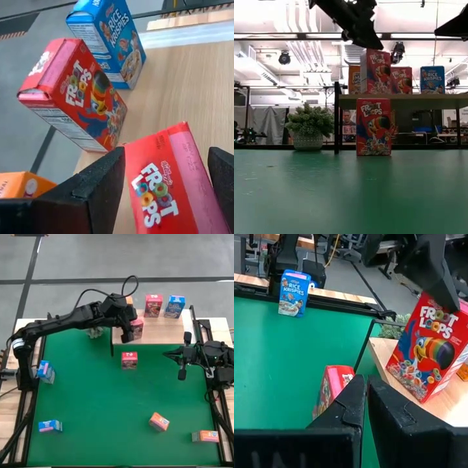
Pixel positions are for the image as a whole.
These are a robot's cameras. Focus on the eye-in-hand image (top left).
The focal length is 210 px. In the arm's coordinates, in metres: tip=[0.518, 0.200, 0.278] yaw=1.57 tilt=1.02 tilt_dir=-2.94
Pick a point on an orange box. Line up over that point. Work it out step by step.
Orange box: pixel (0, 185)
Going straight down, the gripper lands at: (167, 156)
Error right in the picture ≈ -0.110 m
Error up in the picture ≈ -0.005 m
Picture right, in the arm's axes = (cos(yaw), sin(yaw)) = (cos(1.57), sin(1.57)) = (0.001, 1.000)
Picture up, in the arm's axes = (-sin(yaw), cos(yaw)) = (-1.000, 0.001)
Move = error right · picture right + error up · picture up = -0.110 · (0.001, 1.000) + (-0.005) · (-1.000, 0.001) = (0.005, -0.110) m
New position = tip + move = (0.518, 0.200) + (0.005, -0.110) = (0.523, 0.090) m
Distance to move = √(0.005² + (-0.110)²) = 0.110 m
Lined up before the move (within 0.02 m)? 0.110 ≥ 0.02, so no
